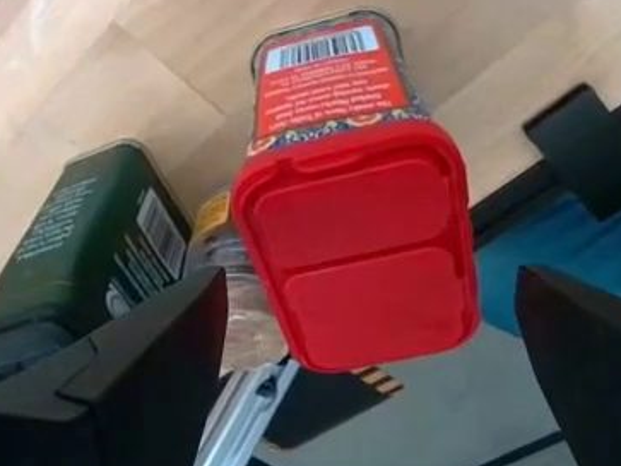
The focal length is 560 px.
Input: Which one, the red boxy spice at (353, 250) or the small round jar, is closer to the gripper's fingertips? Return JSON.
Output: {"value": "red boxy spice"}
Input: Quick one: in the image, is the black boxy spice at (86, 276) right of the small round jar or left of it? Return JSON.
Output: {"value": "left"}
